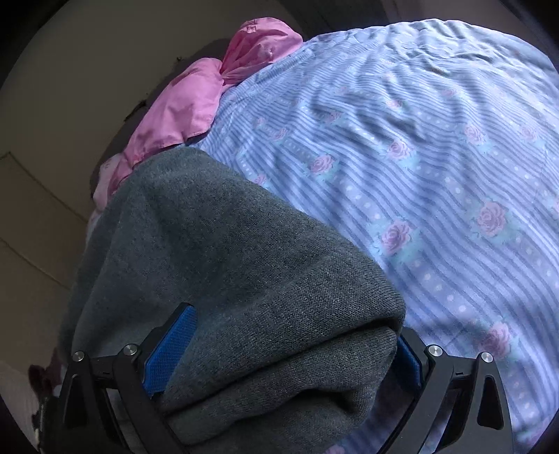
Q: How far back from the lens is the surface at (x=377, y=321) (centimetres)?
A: Approximately 6.2 cm.
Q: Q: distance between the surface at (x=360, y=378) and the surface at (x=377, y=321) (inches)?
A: Best guess: 0.8 in.
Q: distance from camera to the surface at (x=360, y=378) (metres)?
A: Roughly 0.055 m.
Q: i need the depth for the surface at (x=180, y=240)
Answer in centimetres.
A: Looks like 11.2 cm.
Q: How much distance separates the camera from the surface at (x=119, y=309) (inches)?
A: 4.3 in, roughly.
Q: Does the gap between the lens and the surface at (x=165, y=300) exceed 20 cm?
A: No.
